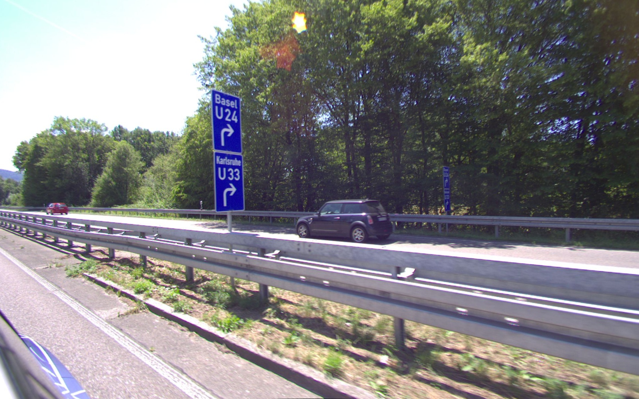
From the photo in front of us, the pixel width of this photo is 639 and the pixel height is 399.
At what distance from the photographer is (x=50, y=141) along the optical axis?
63.0 m

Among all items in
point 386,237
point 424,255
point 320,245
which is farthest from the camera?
point 320,245

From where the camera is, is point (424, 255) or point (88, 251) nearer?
point (424, 255)

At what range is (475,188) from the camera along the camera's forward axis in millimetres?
14631

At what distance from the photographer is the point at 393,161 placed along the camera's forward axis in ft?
64.1

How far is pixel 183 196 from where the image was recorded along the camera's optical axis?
2911cm

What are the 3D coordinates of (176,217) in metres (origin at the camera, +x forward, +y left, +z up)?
(30.80, 12.84, -1.70)

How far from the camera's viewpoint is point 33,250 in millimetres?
10715

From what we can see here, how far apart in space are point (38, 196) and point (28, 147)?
11.1m

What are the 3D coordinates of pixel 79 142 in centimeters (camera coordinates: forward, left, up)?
(5669, 4008, 936)

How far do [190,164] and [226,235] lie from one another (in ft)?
59.7

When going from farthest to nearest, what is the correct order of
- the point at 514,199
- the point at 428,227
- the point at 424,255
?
the point at 514,199, the point at 428,227, the point at 424,255

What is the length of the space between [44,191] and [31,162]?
6.02m

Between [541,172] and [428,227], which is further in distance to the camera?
[541,172]

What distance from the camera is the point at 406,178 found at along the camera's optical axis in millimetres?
18048

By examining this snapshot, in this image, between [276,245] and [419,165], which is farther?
[419,165]

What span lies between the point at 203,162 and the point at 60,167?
158 feet

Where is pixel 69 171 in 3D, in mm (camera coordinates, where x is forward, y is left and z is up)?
(63073, 46649, 4896)

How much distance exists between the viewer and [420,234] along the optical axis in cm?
939

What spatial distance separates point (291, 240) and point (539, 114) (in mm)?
10730

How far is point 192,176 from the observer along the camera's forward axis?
33043mm

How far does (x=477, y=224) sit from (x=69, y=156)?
72.4 meters

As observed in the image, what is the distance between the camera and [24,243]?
12.7m
